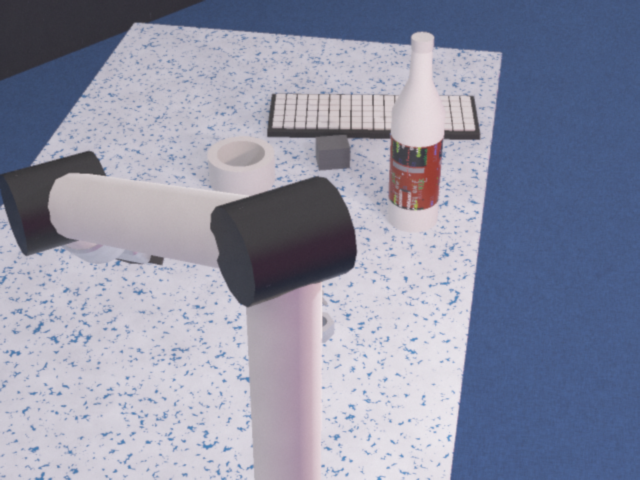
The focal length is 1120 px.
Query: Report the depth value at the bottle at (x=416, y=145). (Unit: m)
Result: 1.57
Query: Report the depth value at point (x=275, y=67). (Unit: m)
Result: 2.08
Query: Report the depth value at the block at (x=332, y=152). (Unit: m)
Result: 1.78
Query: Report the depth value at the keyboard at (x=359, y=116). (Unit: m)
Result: 1.91
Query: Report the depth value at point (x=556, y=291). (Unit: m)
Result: 2.90
